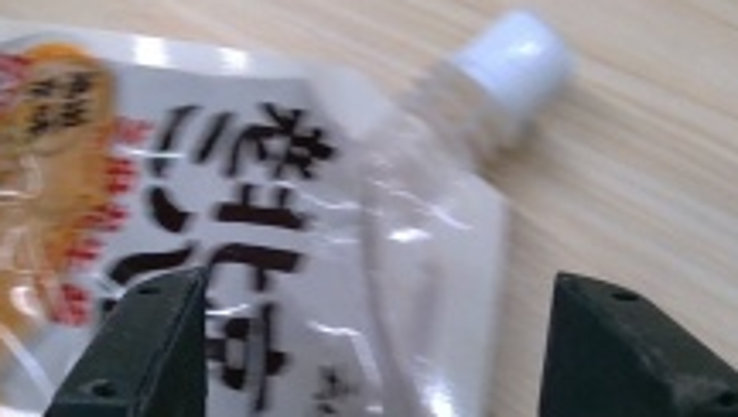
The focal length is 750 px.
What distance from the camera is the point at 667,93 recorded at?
0.160 m

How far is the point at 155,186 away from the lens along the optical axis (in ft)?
0.449

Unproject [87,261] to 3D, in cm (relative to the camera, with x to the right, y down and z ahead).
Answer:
(-5.1, 1.0, 13.1)

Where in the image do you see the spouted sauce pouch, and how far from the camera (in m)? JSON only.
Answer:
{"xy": [93, 261], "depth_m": 0.131}

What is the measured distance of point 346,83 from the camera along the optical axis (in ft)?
0.502

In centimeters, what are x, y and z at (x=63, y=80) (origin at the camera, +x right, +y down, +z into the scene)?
(-6.5, -2.7, 15.5)

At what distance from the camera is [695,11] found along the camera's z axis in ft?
0.550

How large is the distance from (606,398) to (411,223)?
5.7cm

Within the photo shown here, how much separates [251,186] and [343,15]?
57 millimetres

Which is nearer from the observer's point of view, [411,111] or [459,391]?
[459,391]

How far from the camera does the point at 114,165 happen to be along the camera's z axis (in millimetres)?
140

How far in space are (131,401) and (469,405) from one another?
0.238 ft

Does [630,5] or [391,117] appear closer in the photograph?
[391,117]

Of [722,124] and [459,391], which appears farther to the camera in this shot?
[722,124]

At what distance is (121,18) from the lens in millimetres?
176

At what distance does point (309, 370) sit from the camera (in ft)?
0.401

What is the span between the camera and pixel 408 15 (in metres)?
0.171

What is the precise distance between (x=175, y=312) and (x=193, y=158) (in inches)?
2.42
